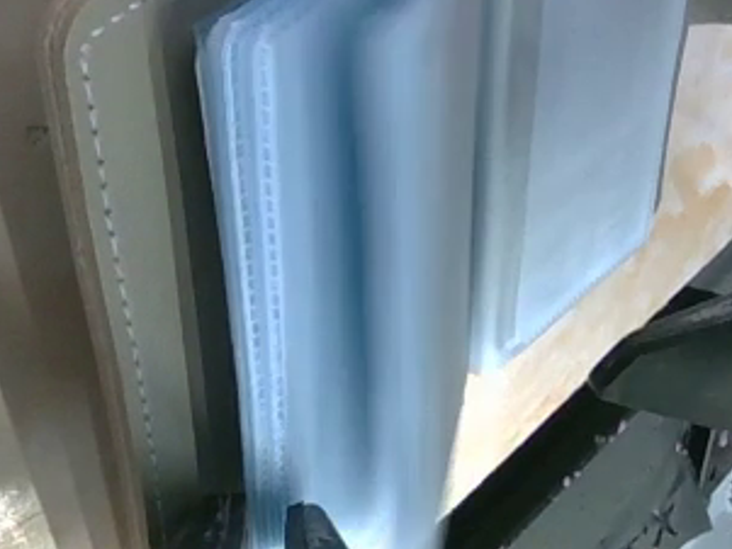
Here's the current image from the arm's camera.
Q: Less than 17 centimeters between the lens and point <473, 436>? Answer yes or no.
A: No.
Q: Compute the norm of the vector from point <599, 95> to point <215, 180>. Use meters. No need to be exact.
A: 0.10 meters
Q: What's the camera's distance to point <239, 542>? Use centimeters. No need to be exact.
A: Its depth is about 13 centimeters.
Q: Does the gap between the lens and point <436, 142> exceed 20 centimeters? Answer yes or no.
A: No.
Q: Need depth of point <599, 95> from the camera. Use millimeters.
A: Approximately 195 millimeters.
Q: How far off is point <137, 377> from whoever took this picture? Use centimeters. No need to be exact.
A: Maybe 12 centimeters.
